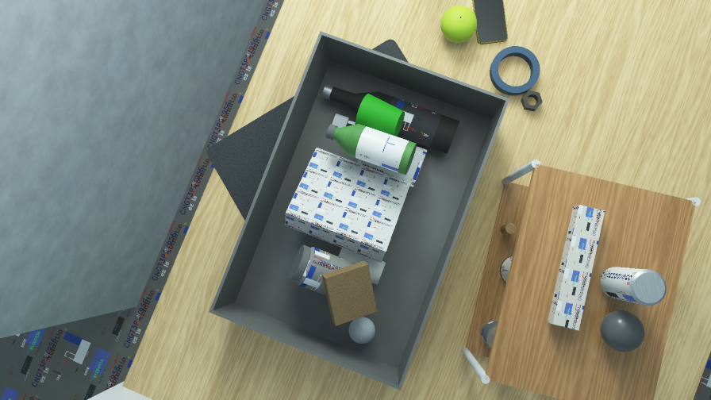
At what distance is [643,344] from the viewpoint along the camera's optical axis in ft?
3.269

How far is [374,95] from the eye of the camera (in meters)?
1.277

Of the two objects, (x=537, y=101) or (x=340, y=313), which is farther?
(x=537, y=101)

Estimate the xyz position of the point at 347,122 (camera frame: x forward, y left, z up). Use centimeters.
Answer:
(133.3, 1.7, 17.4)

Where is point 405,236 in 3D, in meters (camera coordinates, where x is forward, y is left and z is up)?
(1.317, -0.110, -0.082)

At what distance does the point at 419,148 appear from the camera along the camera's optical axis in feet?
4.254

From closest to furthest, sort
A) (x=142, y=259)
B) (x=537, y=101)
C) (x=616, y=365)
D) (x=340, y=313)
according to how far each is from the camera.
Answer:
(x=616, y=365) < (x=340, y=313) < (x=537, y=101) < (x=142, y=259)

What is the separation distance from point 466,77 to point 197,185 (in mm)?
1159

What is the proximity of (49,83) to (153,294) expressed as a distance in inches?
42.54

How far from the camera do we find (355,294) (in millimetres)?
1159

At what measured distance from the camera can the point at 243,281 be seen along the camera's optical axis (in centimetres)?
132.7

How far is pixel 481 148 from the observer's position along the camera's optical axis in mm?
1298

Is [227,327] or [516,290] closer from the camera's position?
[516,290]

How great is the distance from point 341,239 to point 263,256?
232mm

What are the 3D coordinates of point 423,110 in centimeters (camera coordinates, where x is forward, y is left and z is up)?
(127.1, -14.5, 19.1)

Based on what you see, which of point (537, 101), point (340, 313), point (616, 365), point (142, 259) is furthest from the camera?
point (142, 259)

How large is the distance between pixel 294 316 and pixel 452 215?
41.7 centimetres

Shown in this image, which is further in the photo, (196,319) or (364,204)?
(196,319)

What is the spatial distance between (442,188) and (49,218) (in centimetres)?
90.9

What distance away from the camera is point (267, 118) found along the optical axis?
4.458ft

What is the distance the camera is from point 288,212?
3.876ft

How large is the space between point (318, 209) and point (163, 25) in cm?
72.2

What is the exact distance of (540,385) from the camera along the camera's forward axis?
100.1 centimetres
